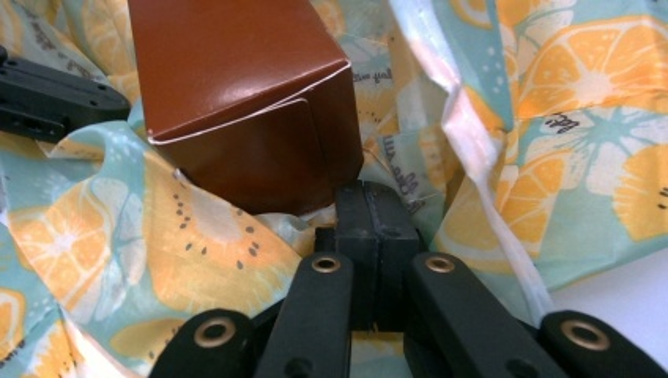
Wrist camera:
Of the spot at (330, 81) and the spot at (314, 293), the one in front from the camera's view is the spot at (314, 293).
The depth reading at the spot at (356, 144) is 11 centimetres.
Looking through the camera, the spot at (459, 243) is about 8 centimetres away.
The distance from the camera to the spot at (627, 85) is 11 centimetres.
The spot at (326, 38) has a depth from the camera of 9 centimetres.
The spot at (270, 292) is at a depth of 8 centimetres.
